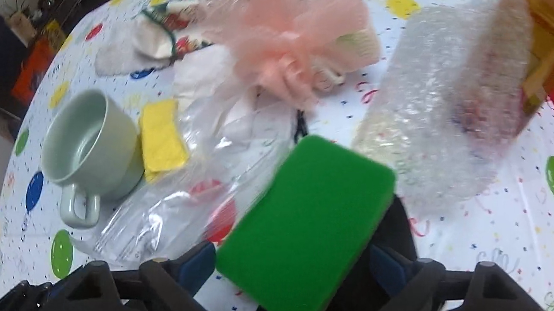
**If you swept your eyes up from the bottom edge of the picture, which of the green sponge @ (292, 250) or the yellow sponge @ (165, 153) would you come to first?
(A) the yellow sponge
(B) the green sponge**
B

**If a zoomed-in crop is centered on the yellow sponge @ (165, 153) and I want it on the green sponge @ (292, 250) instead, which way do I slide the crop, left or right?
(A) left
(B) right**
B

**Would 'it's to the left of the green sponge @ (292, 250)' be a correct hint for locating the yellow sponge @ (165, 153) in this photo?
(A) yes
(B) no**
A

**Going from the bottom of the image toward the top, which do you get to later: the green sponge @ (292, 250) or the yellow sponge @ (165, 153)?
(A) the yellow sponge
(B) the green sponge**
A

